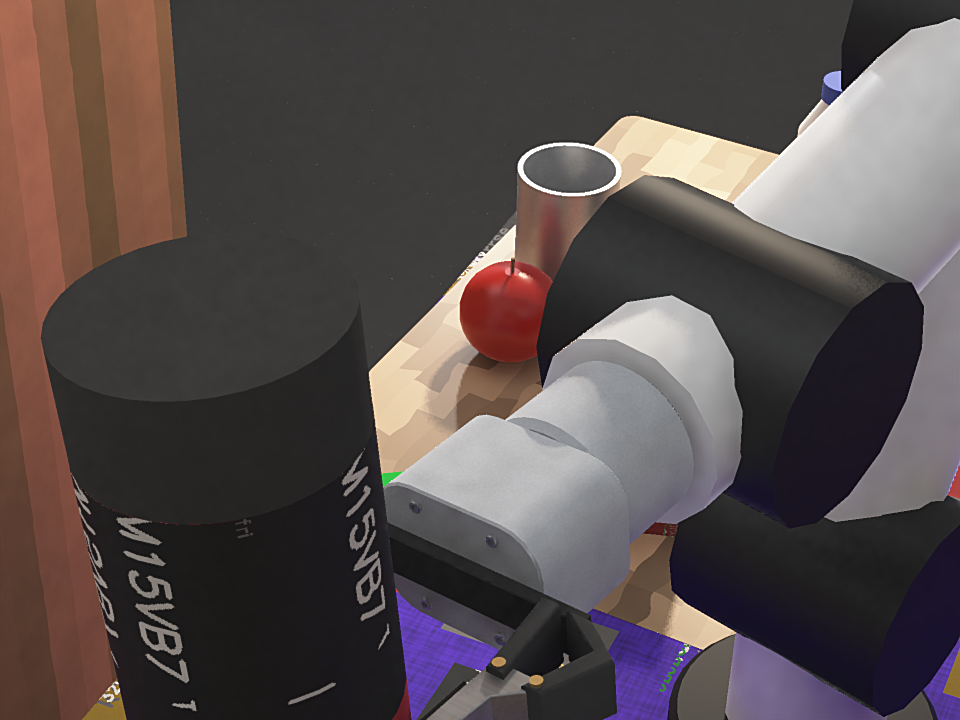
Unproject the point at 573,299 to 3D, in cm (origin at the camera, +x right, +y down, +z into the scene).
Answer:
(3.6, -2.4, 78.8)

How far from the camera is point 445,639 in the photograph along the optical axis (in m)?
1.11

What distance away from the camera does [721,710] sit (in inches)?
40.46

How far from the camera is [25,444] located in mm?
1627

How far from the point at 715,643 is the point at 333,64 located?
90.24 inches

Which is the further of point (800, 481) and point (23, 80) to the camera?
point (23, 80)

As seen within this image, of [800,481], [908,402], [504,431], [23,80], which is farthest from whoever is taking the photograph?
[23,80]

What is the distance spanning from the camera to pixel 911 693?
3.139 ft

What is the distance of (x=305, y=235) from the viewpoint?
9.295 feet

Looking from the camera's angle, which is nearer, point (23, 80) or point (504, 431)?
point (504, 431)

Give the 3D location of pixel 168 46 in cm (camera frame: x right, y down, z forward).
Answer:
(-25.7, -25.8, 166.8)

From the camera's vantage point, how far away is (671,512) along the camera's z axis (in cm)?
76.9

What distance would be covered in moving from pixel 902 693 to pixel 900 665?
0.085 feet

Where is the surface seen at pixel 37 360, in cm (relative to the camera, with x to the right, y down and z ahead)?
(-35.2, 0.0, 161.0)

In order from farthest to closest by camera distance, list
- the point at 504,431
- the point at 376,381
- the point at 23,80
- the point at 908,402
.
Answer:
the point at 23,80
the point at 376,381
the point at 908,402
the point at 504,431

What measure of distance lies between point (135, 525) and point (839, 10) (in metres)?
3.04

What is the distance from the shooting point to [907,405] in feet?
2.94

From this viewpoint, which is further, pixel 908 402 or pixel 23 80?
pixel 23 80

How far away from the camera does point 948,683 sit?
1.10 meters

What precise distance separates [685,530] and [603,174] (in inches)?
18.11

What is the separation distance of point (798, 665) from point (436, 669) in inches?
8.98

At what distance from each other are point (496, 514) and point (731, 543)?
0.923 ft

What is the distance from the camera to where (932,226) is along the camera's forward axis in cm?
80.9
